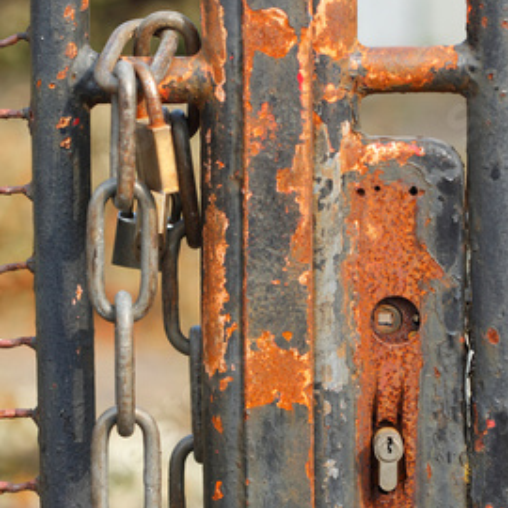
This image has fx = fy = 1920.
Operator: depth of the spot at pixel 221,76
Tell me briefly.
Robot: I'd say 38.1 inches.
Operator: Looking at this photo, what's the depth of the key cylinder at 388,456? Tell me briefly.
Robot: I'd say 39.5 inches.
Operator: From the camera, how far is the brass padlock at 155,140? Tell me briefly.
Robot: 37.0 inches.
Operator: How far from the brass padlock at 155,140 is the rusty lock plate at 409,343? Tell me briefly.
Robot: It's about 6.9 inches.
Operator: So is the chain loop at 125,134 further from the camera than 54 inches, would you say? Return a boolean.
Robot: false
